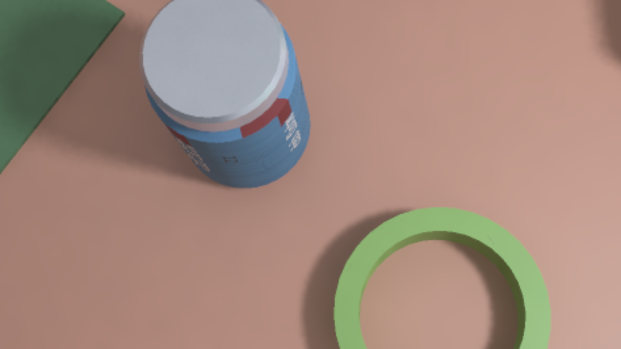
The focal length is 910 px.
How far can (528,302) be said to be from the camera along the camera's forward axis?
41.6cm

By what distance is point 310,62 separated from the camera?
18.83 inches

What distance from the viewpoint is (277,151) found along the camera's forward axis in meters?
0.418

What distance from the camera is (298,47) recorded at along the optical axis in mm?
481

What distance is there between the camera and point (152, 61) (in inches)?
14.46

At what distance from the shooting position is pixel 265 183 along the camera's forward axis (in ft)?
1.489

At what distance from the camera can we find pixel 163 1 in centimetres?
49.3

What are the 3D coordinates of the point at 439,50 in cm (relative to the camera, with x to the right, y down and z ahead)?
(6.7, -6.5, 47.5)

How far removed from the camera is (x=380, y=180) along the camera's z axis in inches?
18.11

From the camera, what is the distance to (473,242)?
0.434 meters
